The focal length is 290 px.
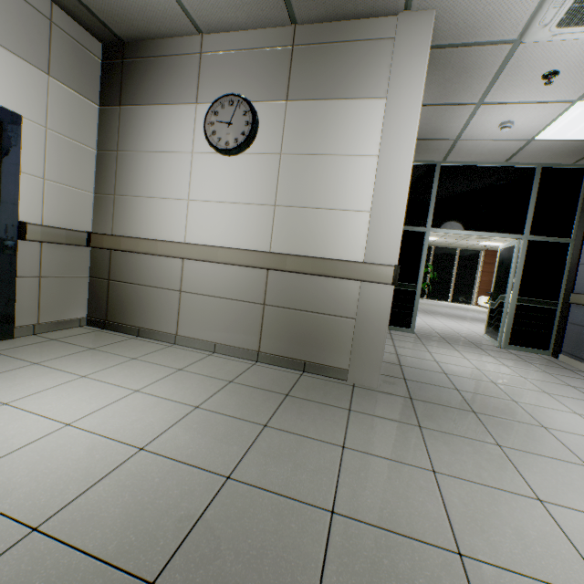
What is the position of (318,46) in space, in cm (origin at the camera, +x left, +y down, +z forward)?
(-25, -229, 272)

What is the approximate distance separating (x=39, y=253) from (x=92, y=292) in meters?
0.72

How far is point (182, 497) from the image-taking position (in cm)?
125

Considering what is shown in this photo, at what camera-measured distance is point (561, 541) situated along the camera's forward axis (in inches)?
49.4

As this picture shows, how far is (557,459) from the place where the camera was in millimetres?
1890

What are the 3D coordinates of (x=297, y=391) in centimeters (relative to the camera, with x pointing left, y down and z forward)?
(-5, 83, 244)

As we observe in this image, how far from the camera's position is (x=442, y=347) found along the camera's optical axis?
4824 mm

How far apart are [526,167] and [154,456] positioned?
6.73m

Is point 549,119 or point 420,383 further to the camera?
point 549,119

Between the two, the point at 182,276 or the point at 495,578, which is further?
the point at 182,276

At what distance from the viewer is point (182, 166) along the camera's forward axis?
317 centimetres

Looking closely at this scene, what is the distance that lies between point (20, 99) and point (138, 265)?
1780mm

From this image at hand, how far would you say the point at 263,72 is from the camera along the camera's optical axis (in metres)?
2.88

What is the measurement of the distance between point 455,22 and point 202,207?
285 centimetres

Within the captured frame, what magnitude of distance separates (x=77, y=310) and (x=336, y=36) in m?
4.02

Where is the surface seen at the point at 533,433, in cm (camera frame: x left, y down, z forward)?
(-182, 107, 220)

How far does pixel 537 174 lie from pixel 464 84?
292 centimetres

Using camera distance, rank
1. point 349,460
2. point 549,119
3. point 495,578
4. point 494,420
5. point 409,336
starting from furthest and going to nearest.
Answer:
1. point 409,336
2. point 549,119
3. point 494,420
4. point 349,460
5. point 495,578

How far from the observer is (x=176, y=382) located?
2.34m

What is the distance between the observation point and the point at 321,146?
2.77m

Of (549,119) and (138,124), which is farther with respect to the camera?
(549,119)

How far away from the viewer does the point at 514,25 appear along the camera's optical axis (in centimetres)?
249

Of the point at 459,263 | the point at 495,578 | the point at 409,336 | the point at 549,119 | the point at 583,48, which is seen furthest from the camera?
the point at 459,263
